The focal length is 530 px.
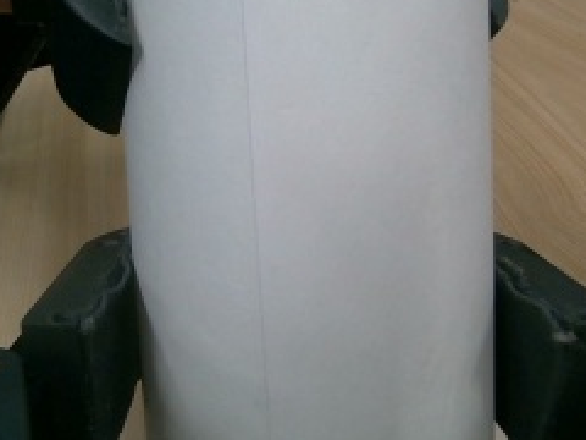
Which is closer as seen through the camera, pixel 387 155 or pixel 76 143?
pixel 387 155

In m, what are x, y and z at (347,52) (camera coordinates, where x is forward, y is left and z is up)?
(0.069, -0.007, 0.021)

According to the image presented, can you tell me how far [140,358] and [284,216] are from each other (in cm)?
3.5

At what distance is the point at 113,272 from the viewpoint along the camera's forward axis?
0.258ft

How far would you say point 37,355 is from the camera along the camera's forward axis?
0.215 ft

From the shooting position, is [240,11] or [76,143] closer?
[240,11]

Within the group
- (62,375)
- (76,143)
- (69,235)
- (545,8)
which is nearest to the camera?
(62,375)

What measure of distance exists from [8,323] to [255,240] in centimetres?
21.6

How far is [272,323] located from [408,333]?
0.018 meters

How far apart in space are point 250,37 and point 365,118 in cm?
1.8

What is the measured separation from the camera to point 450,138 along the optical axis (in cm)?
7.5

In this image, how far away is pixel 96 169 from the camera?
1.050 feet

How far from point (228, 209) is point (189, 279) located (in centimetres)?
1.2

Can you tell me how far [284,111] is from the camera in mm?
70

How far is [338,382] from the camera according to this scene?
70 millimetres

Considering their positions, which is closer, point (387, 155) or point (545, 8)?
point (387, 155)

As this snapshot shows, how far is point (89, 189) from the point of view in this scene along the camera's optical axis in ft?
1.007

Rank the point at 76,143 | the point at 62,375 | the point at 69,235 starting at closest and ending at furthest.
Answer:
the point at 62,375
the point at 69,235
the point at 76,143

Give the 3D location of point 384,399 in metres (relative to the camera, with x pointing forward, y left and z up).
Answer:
(0.071, -0.012, -0.024)

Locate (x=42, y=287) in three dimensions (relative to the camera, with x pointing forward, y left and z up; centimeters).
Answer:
(25.2, 12.4, -3.3)

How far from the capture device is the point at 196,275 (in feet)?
0.241

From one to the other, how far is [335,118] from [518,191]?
0.213m

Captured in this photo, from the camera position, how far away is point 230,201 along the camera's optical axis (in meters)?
0.071
